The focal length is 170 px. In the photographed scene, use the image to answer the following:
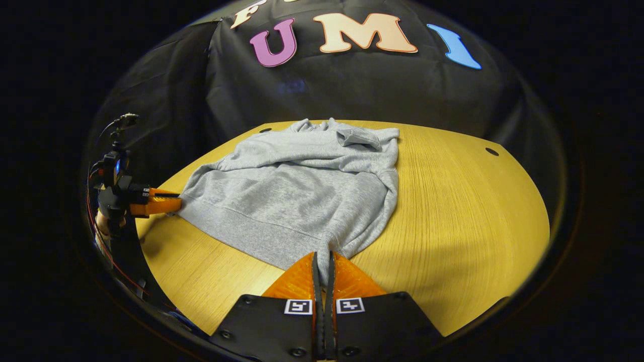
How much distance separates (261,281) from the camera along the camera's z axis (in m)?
0.14

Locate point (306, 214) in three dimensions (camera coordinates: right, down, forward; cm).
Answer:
(-2.2, 4.3, 20.2)

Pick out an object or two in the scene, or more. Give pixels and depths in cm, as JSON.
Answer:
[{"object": "sweatshirt", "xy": [297, 191], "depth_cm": 23.9}]

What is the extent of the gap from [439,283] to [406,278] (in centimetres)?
4.3

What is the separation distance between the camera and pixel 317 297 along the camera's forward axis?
7.4cm

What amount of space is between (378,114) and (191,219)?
0.68 m

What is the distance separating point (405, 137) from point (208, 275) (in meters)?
0.57

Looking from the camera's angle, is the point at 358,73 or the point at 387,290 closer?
the point at 387,290

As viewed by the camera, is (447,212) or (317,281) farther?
(447,212)

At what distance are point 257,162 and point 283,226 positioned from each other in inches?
8.21

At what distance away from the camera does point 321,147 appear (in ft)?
1.09

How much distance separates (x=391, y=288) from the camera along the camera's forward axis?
4.56 inches

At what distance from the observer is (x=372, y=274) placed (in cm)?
13.4

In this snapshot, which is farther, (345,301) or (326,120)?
(326,120)

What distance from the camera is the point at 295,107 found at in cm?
64.1

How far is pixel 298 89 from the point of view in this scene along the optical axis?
56.6 centimetres

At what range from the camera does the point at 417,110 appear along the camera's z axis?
0.47m

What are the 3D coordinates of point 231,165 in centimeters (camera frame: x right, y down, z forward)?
(-22.5, -5.5, 34.9)
